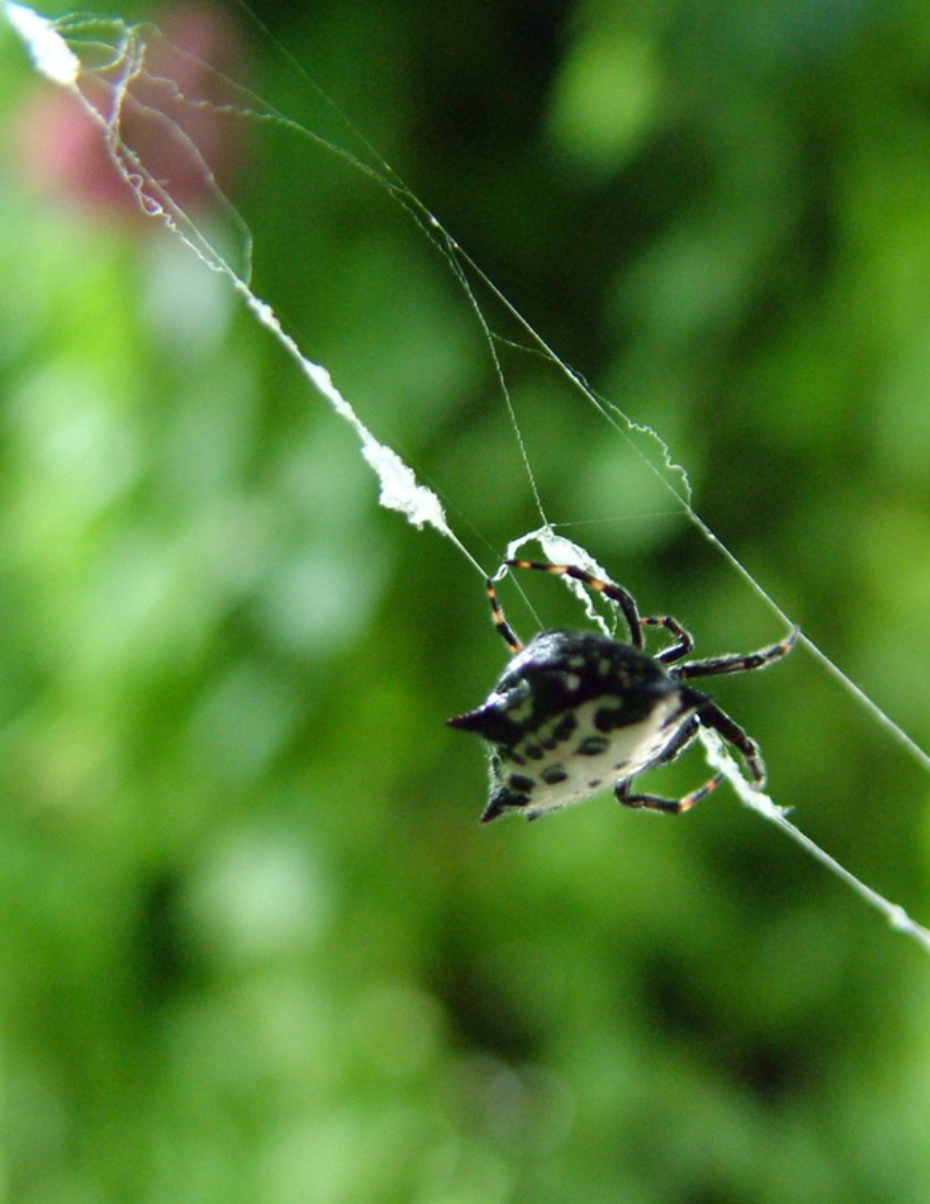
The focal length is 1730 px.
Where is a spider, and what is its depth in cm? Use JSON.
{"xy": [599, 711], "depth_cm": 6.6}
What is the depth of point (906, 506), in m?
0.098
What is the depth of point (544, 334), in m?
0.099
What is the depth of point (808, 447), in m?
0.097
